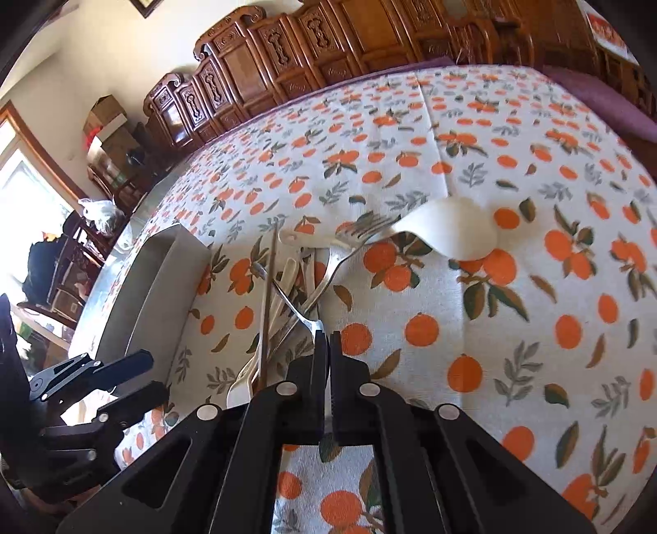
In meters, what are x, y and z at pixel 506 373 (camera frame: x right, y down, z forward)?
(0.097, 0.052, 0.104)

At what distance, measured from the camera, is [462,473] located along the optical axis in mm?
41

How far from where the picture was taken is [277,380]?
16.2 centimetres

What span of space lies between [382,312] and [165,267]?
214 millimetres

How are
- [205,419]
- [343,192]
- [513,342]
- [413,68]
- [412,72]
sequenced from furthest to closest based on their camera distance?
[413,68], [412,72], [343,192], [513,342], [205,419]

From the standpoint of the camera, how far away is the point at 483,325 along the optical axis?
0.125 metres

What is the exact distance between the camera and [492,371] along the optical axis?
10.9 centimetres

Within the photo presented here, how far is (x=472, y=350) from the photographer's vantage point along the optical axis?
4.75 inches

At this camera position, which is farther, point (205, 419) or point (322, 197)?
point (322, 197)

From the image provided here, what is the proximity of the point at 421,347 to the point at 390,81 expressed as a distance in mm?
521

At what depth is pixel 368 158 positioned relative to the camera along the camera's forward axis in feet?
0.845

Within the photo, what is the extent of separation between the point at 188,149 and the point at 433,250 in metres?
1.926

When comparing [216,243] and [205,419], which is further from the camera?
[216,243]

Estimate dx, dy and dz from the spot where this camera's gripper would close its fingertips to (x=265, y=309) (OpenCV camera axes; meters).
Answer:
(-0.047, -0.012, 0.056)

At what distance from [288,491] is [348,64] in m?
1.342

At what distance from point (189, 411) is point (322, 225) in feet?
0.687

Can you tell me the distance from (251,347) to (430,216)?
0.162 metres

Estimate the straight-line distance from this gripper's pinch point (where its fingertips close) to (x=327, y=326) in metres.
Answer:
0.040

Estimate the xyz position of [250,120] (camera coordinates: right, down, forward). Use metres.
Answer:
(-0.418, -0.855, 1.139)

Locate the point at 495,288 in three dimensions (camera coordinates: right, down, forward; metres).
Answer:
(0.104, 0.007, 0.132)

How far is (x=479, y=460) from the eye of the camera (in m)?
0.046

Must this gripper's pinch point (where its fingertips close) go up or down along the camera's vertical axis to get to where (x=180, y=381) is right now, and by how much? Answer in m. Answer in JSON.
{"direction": "down", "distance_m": 0.064}

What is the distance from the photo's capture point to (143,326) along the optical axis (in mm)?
192

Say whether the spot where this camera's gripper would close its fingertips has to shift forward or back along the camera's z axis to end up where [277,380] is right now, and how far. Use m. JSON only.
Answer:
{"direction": "forward", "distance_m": 0.033}

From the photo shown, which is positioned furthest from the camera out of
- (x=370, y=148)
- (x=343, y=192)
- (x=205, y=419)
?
(x=370, y=148)

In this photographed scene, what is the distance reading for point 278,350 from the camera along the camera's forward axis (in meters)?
0.175

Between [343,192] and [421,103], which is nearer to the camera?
[343,192]
